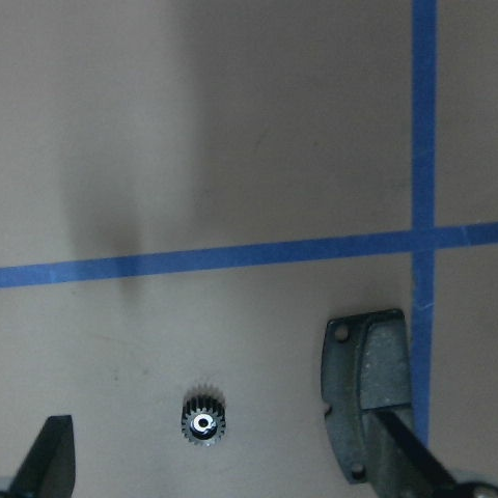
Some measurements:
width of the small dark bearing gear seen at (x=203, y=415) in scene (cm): 2.1
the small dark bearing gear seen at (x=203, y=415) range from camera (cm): 23.8
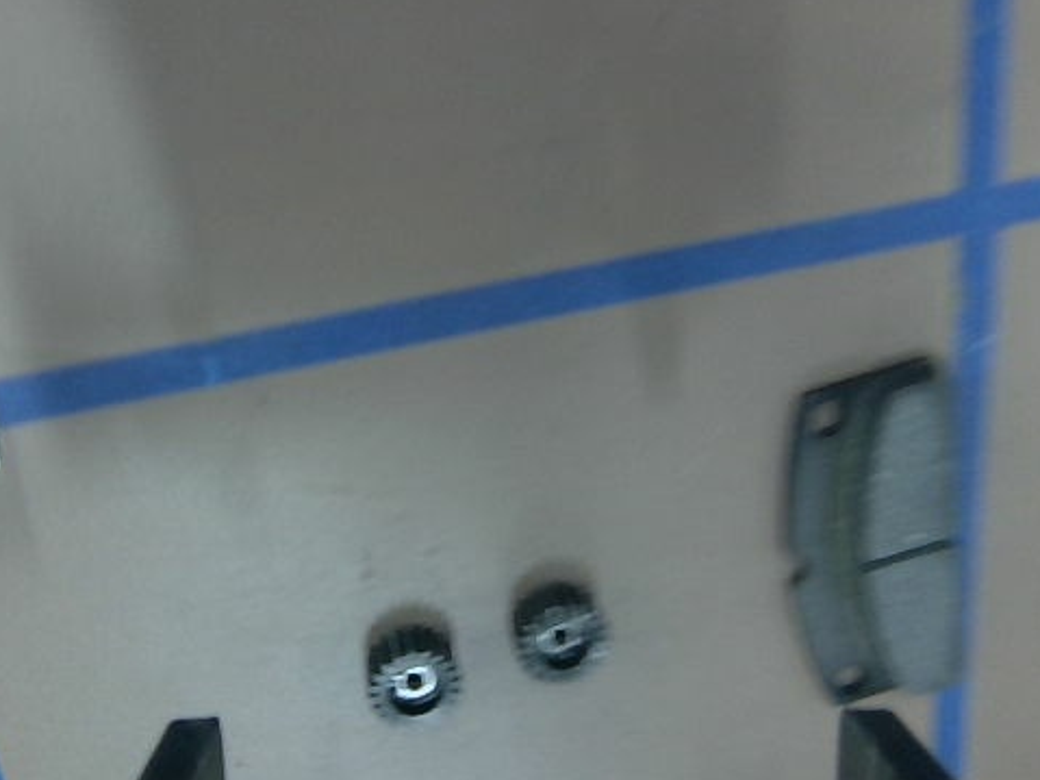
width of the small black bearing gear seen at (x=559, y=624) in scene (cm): 2.5
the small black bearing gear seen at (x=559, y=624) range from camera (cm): 27.3
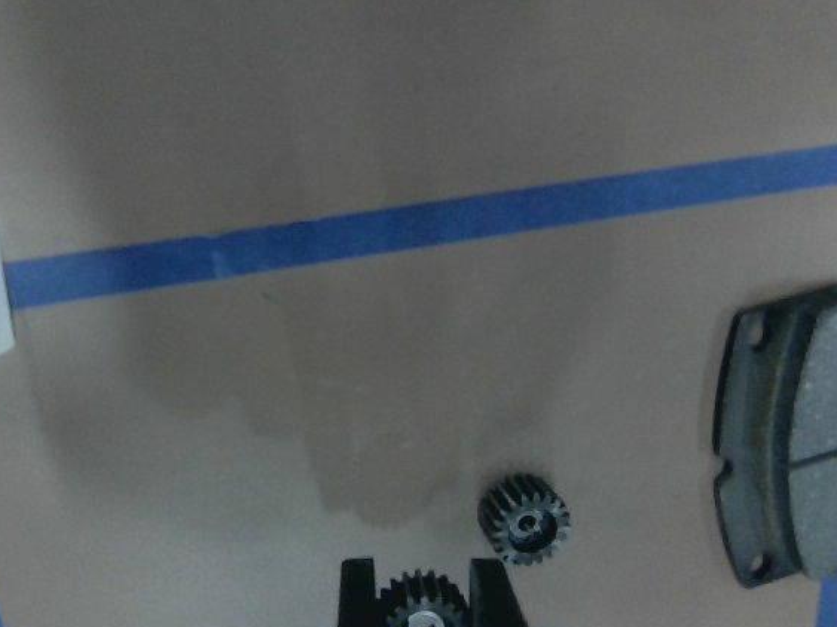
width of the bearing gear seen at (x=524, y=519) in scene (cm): 2.2
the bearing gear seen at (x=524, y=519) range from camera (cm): 17.5
